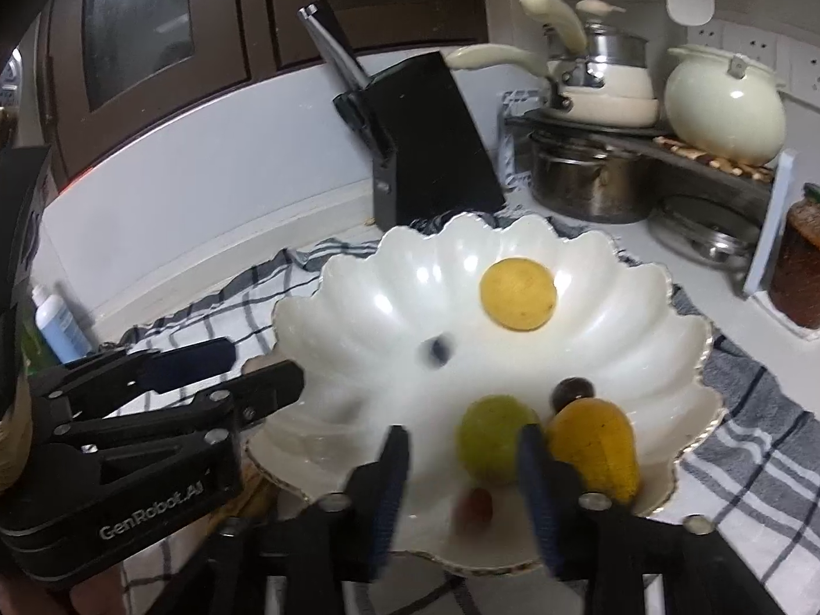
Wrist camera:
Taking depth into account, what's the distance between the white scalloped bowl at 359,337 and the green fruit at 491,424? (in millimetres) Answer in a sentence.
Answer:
The vector from the white scalloped bowl at 359,337 to the green fruit at 491,424 has a length of 148 millimetres.
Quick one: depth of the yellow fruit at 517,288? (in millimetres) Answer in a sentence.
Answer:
The yellow fruit at 517,288 is at a depth of 252 millimetres.
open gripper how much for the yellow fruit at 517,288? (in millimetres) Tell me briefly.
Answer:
In reality, the yellow fruit at 517,288 is 58 millimetres wide.
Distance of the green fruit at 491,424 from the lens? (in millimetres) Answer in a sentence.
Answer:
The camera is separated from the green fruit at 491,424 by 174 millimetres.
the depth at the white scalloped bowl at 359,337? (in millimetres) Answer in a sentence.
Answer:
The depth at the white scalloped bowl at 359,337 is 278 millimetres.
